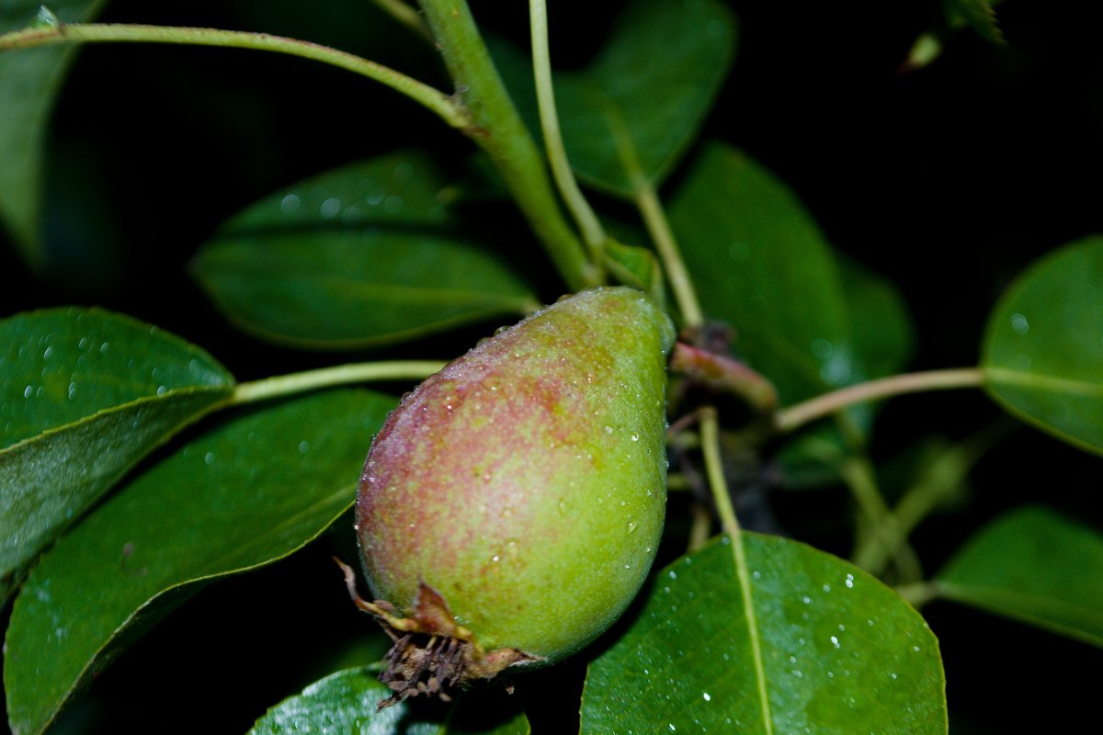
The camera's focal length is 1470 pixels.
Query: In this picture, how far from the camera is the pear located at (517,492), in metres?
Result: 0.146 meters
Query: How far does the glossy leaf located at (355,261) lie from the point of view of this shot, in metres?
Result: 0.228 meters
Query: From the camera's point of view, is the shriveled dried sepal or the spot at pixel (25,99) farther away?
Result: the spot at pixel (25,99)
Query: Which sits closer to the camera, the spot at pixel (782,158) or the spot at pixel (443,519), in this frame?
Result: the spot at pixel (443,519)
